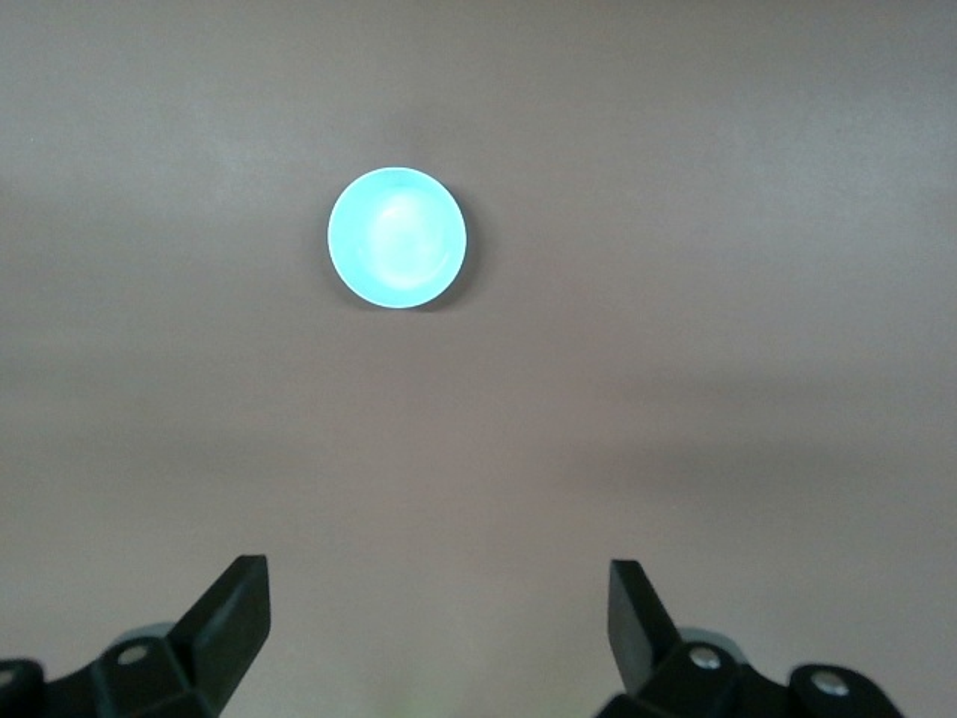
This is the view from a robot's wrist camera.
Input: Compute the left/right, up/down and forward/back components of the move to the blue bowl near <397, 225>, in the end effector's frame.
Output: 6.4 centimeters to the left; 14.1 centimeters up; 38.7 centimeters forward.
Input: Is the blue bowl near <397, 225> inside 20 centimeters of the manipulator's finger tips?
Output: No.
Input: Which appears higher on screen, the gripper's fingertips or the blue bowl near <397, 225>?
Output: The blue bowl near <397, 225>.
